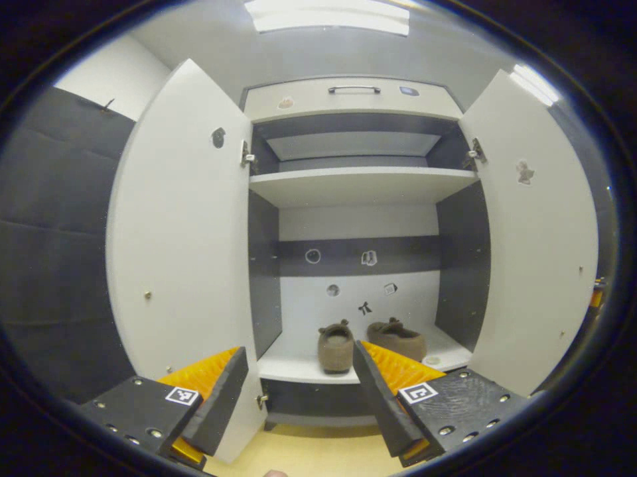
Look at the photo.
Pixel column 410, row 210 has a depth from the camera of 25 inches.
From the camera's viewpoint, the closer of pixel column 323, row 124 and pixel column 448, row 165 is pixel column 323, row 124.
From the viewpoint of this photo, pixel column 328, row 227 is 26 inches away.
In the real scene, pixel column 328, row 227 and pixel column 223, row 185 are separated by 16 inches, point to point.
